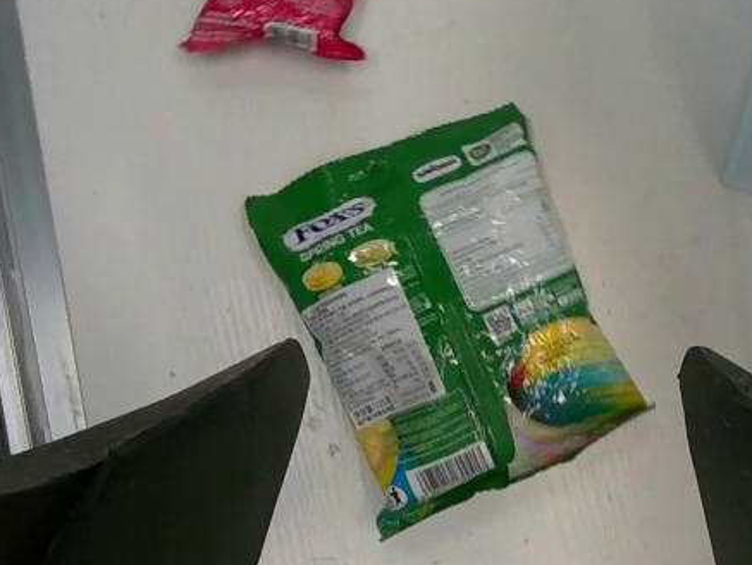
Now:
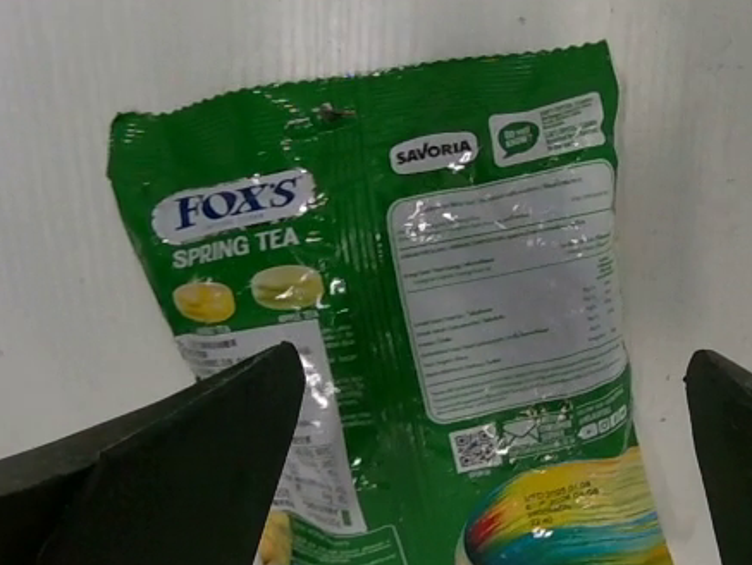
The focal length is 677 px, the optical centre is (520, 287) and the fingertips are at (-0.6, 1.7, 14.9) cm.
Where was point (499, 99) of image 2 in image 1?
[464, 138]
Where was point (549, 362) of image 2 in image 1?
[528, 262]
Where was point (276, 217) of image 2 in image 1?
[356, 221]
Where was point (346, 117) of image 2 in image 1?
[383, 165]
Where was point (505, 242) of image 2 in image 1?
[487, 200]
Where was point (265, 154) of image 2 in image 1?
[341, 193]
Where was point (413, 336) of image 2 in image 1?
[449, 262]
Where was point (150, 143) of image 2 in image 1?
[270, 206]
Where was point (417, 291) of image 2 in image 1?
[446, 236]
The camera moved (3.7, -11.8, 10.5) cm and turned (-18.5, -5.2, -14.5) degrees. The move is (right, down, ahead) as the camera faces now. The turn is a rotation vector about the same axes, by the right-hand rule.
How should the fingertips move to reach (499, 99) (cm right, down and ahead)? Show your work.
Match in image 1: (464, 138)
Lens distortion: small
With the camera's turn undone = (464, 138) rotated by (18.5, 5.2, 14.5) degrees = (597, -119)
Shift in y = -119 - 99 = -218 px
Pixels from centre = -119 - 287 = -406 px
Depth = (focal length · move down - pixels from centre · move ahead) / shift = (677 · (-11.8) - (-406) · 10.5) / (-218) = (-7988.6 - (-4263)) / (-218) = -3725.6 / (-218) = 17.1 cm
Right of the camera = (x - centre x) · depth / focal length = (499 - 520) · 17.1 / 677 = -0.5 cm
Down from the camera = (y - centre y) · depth / focal length = (99 - 287) · 17.1 / 677 = -4.7 cm
From the fingertips = (right, down, depth) - fingertips = (-0.5, -4.7, 17.1) - (-0.6, 1.7, 14.9) = (0.1, -6.4, 2.2) cm
Between the fingers? no
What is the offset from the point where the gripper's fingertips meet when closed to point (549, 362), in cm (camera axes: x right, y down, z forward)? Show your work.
Match in image 1: (528, 262)
Lens distortion: small
With the camera's turn undone = (528, 262) rotated by (18.5, 5.2, 14.5) degrees = (628, 45)
Shift in y = 45 - 362 = -317 px
Pixels from centre = 45 - 287 = -242 px
Depth = (focal length · move down - pixels from centre · move ahead) / shift = (677 · (-11.8) - (-242) · 10.5) / (-317) = (-7988.6 - (-2541)) / (-317) = -5447.6 / (-317) = 17.2 cm
Right of the camera = (x - centre x) · depth / focal length = (549 - 520) · 17.2 / 677 = 0.7 cm
Down from the camera = (y - centre y) · depth / focal length = (362 - 287) · 17.2 / 677 = 1.9 cm
From the fingertips = (right, down, depth) - fingertips = (0.7, 1.9, 17.2) - (-0.6, 1.7, 14.9) = (1.3, 0.2, 2.3) cm
Between the fingers? no
